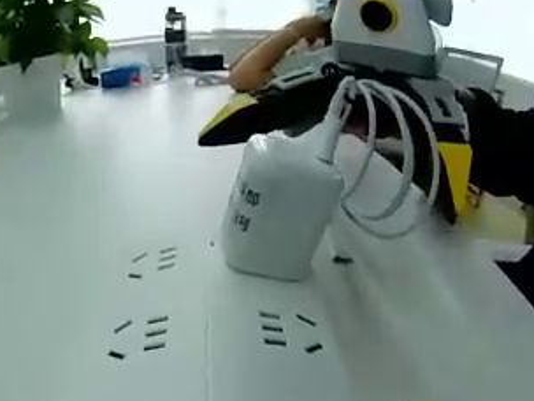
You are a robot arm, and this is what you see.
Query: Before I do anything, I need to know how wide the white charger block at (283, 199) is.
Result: 1.5 inches
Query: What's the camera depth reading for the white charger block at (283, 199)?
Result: 5.3 inches
